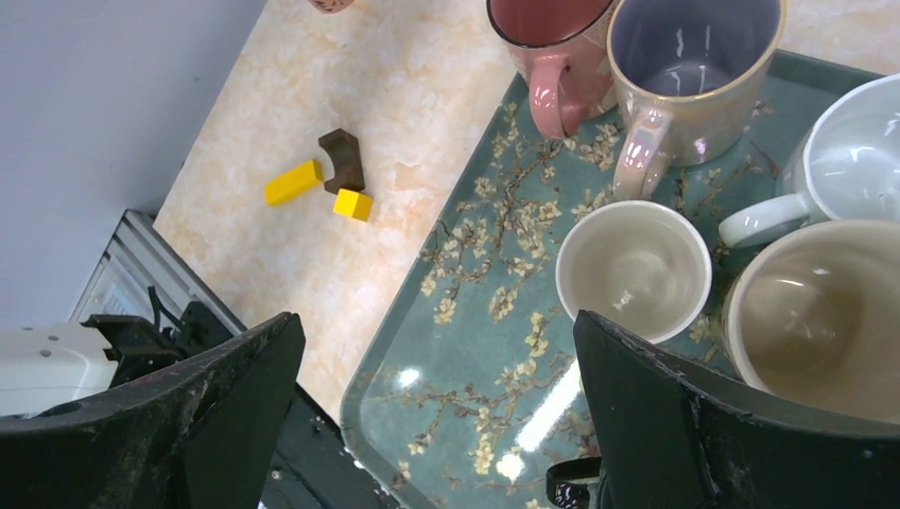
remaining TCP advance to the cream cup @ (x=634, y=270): 13 centimetres
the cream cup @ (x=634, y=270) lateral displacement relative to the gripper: 14 centimetres to the right
